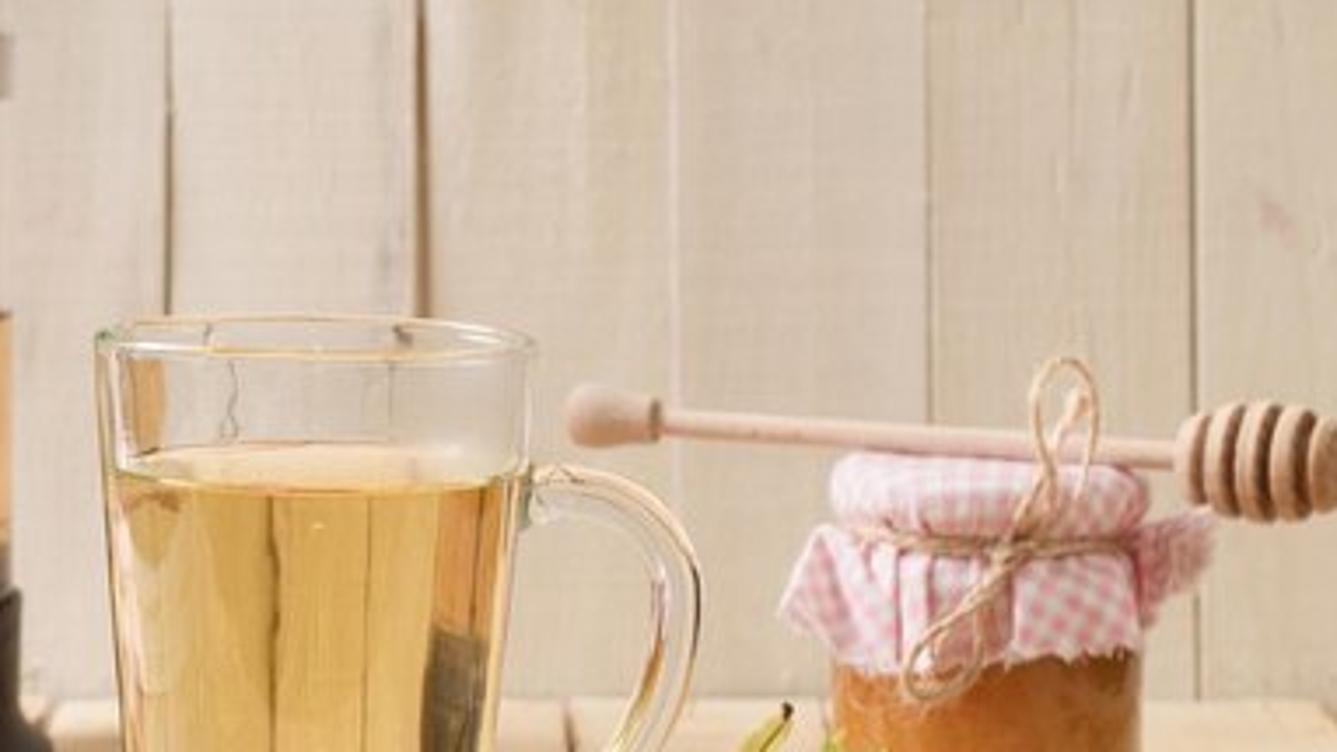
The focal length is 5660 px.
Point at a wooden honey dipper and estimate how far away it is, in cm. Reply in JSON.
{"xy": [1198, 452], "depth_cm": 116.1}
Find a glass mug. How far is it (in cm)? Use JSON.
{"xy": [337, 648], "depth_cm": 100.1}
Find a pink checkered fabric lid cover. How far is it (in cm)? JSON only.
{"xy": [981, 505], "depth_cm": 117.0}
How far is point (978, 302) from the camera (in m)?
1.328
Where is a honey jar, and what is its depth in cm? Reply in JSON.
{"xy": [995, 631], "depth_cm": 116.9}
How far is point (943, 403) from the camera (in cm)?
132.9
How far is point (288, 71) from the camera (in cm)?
133.3
